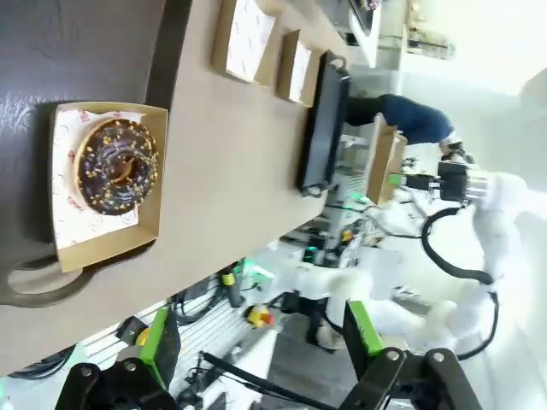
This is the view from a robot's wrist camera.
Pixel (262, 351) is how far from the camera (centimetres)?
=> 123 centimeters.
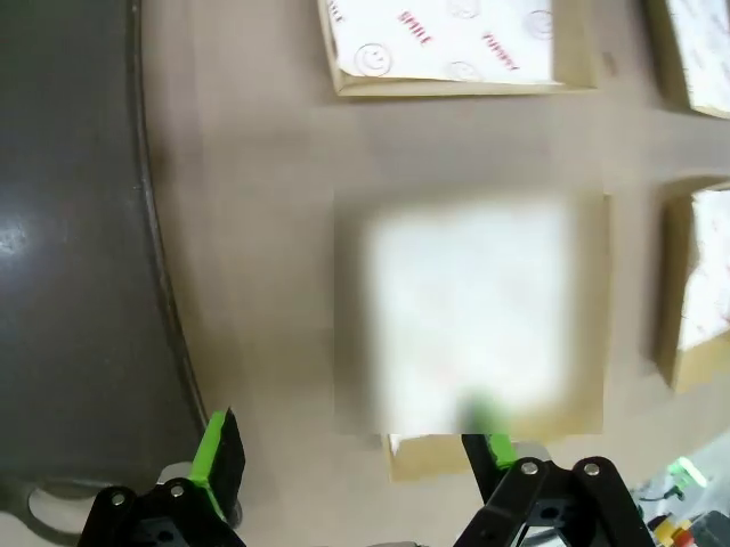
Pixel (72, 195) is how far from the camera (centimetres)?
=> 17 centimeters.
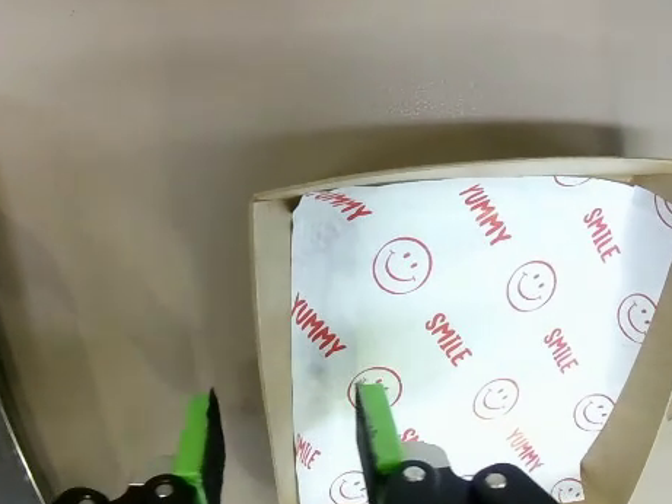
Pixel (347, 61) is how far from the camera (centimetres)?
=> 13 centimeters.
